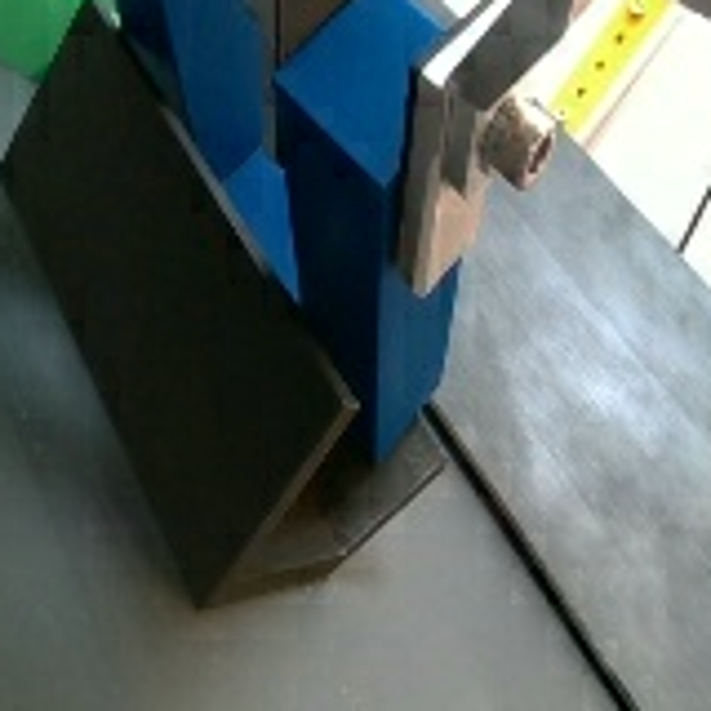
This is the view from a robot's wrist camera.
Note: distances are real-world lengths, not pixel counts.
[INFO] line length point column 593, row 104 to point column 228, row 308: 46 cm
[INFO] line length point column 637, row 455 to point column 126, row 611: 31 cm
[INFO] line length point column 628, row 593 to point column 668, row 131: 50 cm
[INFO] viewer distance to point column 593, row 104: 53 cm
